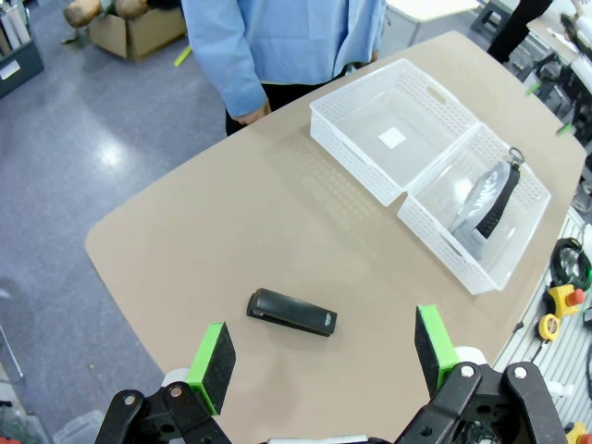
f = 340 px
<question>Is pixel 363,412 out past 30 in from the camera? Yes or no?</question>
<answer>no</answer>
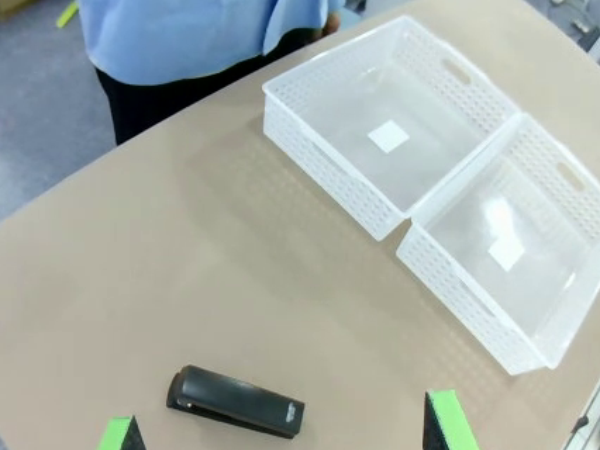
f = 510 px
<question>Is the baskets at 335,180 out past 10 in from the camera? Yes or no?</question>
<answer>yes</answer>
